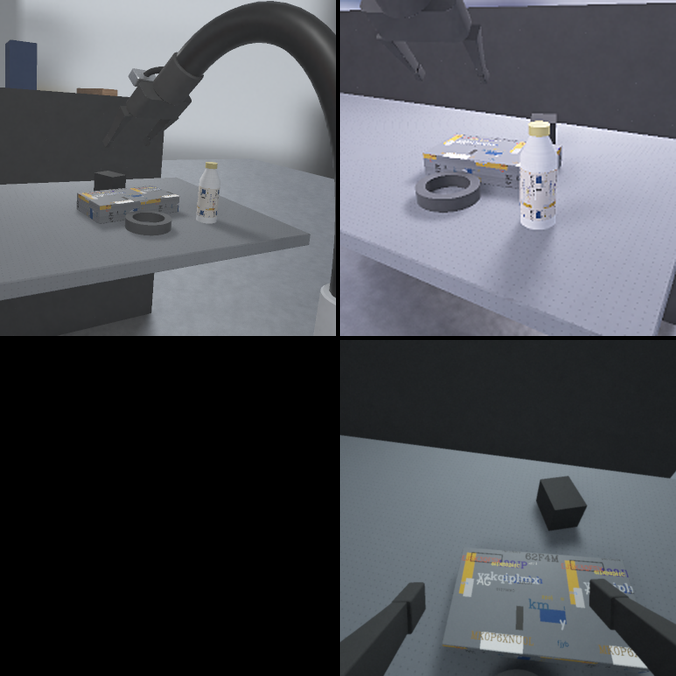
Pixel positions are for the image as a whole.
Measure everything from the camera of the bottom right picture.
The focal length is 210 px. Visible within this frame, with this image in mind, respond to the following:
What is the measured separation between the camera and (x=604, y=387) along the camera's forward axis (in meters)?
0.54

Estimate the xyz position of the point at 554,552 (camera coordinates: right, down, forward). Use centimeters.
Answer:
(8.1, 7.8, 37.3)

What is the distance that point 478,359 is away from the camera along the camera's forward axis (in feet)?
1.76

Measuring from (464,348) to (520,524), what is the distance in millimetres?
472

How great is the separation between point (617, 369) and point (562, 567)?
1.594ft

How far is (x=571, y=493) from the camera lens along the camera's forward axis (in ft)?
1.27

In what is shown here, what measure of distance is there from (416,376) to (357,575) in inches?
22.16

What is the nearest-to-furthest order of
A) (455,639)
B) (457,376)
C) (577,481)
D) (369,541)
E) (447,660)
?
(455,639) → (447,660) → (369,541) → (577,481) → (457,376)

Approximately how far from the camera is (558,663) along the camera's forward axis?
0.27 m

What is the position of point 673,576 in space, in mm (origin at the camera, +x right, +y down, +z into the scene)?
(262, 110, 353)

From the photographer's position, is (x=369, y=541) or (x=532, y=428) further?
(x=532, y=428)

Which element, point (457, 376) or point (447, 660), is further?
point (457, 376)

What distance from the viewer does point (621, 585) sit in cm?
29.3

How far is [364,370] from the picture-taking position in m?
0.61

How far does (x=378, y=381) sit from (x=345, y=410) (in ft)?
0.72

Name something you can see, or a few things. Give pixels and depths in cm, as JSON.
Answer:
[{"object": "block", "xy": [560, 503], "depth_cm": 36.9}, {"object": "box", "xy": [536, 609], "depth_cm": 26.6}]

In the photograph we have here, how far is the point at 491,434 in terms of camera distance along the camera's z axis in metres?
0.69

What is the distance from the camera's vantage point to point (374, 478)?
1.598 ft
